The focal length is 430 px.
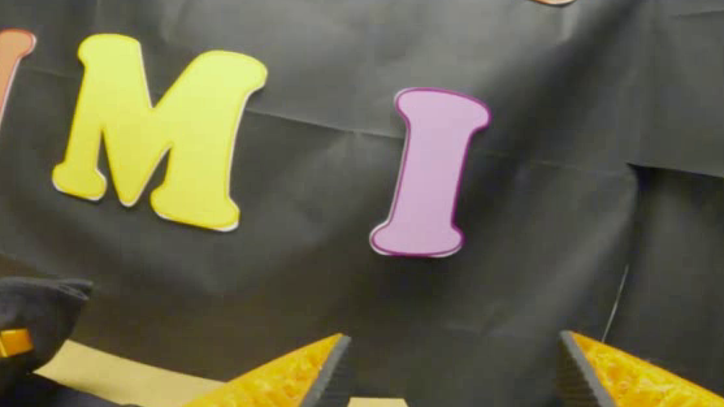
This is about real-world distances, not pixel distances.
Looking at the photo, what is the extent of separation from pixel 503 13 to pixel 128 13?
0.731m

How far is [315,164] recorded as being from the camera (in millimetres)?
701

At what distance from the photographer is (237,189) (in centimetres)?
69.6

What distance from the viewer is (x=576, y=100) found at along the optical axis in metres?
0.706

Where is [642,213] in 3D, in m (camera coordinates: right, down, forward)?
(0.570, 0.036, 0.715)

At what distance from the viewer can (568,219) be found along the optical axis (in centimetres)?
73.8

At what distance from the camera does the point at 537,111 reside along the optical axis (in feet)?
2.284

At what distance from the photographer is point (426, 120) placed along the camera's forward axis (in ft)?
2.223

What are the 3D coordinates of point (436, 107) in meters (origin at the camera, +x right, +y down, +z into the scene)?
(0.121, -0.183, 0.673)

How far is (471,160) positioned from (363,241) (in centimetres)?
24.7

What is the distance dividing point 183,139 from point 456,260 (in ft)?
1.785

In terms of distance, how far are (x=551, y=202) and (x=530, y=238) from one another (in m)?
0.090

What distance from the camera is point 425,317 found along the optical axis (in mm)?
760

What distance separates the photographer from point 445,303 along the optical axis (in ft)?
2.480

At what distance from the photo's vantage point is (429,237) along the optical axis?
722 millimetres

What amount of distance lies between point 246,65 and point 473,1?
1.454ft

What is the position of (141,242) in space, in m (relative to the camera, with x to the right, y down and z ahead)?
(-0.413, 0.087, 0.692)

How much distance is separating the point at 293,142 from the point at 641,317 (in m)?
0.777
